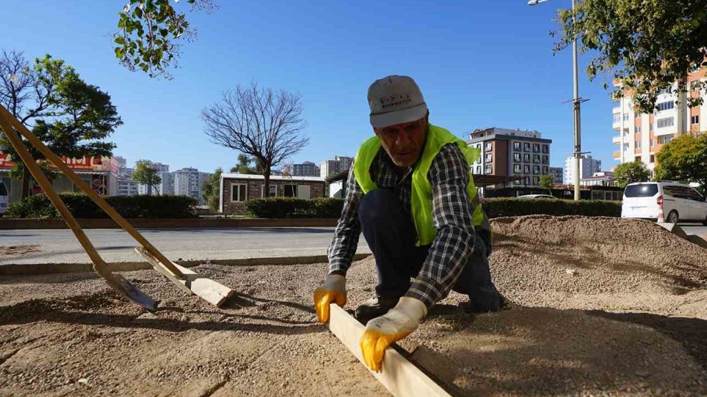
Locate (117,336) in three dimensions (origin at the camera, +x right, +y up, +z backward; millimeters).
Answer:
(-1222, -719, -2217)

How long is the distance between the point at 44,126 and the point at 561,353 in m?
19.2

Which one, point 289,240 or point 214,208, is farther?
point 214,208

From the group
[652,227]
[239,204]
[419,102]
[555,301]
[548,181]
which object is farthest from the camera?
[548,181]

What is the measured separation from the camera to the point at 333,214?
1772 centimetres

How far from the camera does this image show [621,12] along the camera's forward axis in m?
5.20

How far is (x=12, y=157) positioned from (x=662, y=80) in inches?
734

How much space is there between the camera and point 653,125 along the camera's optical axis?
5157 cm

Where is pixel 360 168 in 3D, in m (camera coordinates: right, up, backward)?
(0.04, 0.16, -2.23)

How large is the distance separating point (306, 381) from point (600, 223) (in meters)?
4.46

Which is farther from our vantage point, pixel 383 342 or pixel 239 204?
pixel 239 204

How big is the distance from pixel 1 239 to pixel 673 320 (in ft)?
36.2

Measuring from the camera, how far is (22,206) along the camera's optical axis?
14.0 metres

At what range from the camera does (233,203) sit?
2837cm

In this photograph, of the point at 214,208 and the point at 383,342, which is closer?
the point at 383,342

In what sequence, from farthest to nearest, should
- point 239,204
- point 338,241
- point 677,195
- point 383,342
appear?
1. point 239,204
2. point 677,195
3. point 338,241
4. point 383,342

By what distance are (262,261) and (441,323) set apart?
314cm

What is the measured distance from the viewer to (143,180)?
163 ft

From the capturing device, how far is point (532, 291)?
358 centimetres

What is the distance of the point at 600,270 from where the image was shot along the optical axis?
159 inches

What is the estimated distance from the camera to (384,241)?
7.01 ft

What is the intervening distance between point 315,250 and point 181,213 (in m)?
10.6

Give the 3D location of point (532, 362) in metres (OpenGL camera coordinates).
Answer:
(0.69, -0.64, -1.65)
